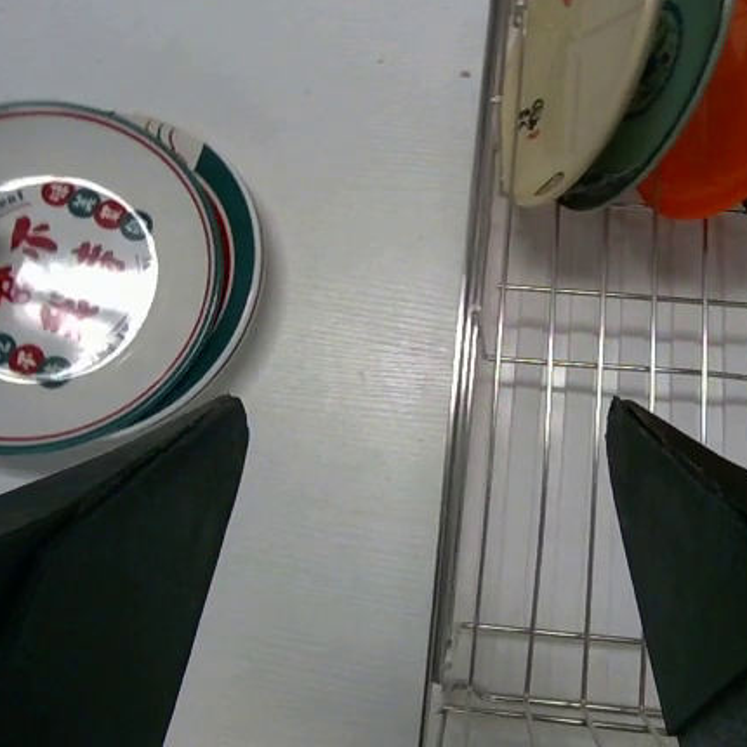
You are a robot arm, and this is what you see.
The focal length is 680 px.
Q: Would the part of the cream plate at <594, 0> survive a crop that discards the right half of the image?
A: no
Q: Of the two sideways gaps around the lettered plate at <54, 313>, is the gap to the left border the larger one?
A: no
